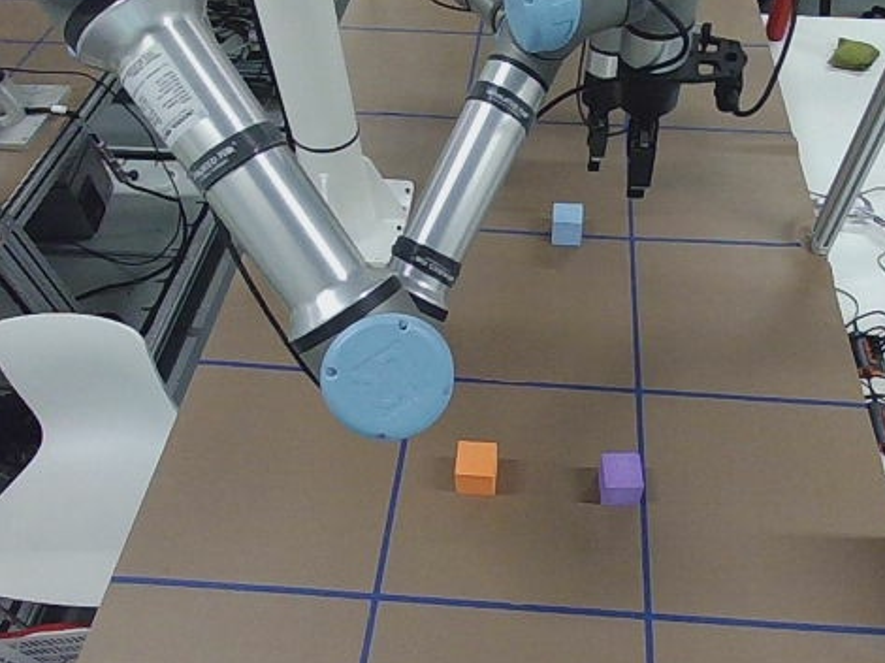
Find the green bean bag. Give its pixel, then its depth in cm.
(855, 55), 201.5 cm
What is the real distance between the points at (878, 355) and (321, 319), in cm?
119.0
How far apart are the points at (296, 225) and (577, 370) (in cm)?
73.9
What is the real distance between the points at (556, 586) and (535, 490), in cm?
16.0
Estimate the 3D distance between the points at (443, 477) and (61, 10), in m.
0.77
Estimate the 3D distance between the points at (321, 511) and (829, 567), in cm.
78.2
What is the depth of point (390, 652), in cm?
97.4
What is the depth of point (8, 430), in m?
1.96
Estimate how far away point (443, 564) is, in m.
1.05
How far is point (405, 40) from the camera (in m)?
1.91
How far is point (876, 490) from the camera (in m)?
1.12
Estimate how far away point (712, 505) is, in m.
1.10
